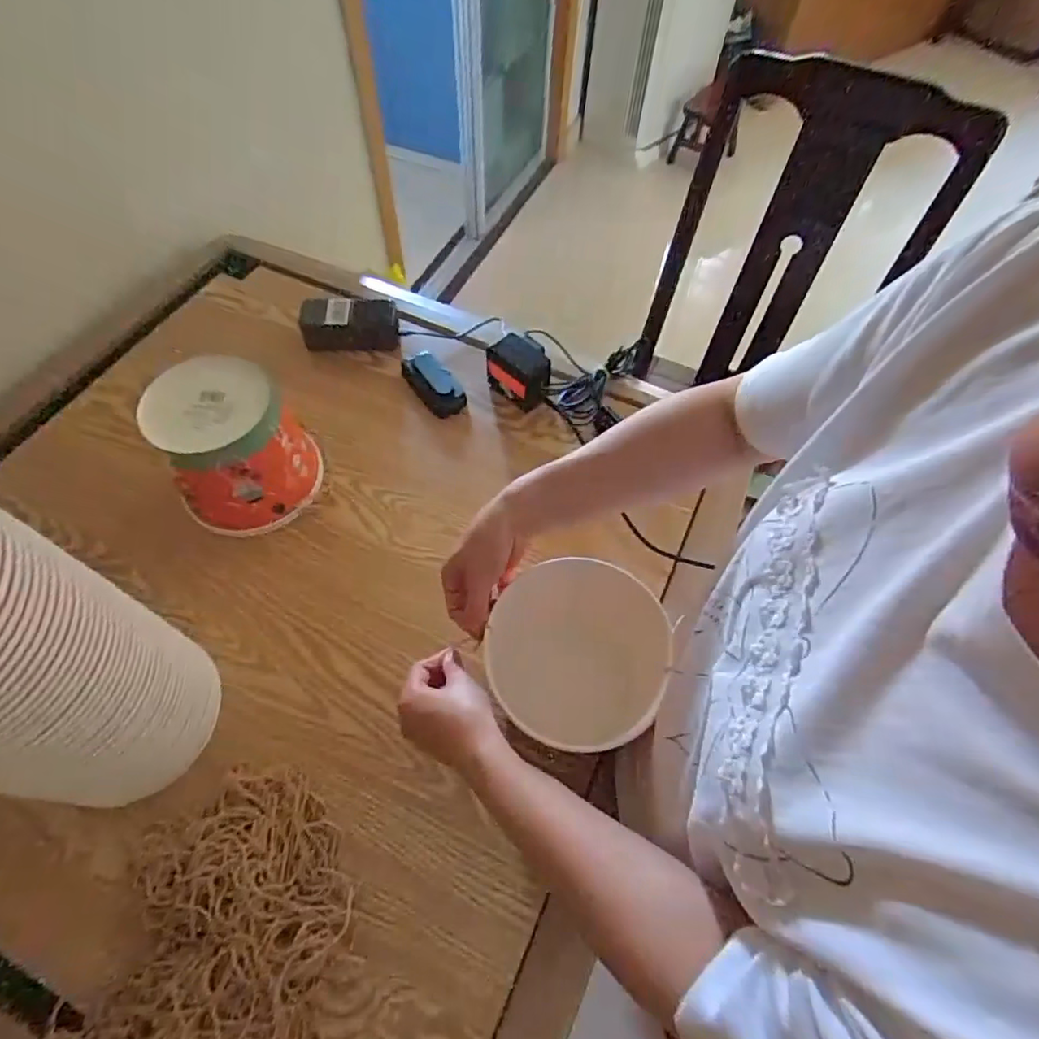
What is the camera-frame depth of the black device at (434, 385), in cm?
78.1
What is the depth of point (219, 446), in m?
0.580
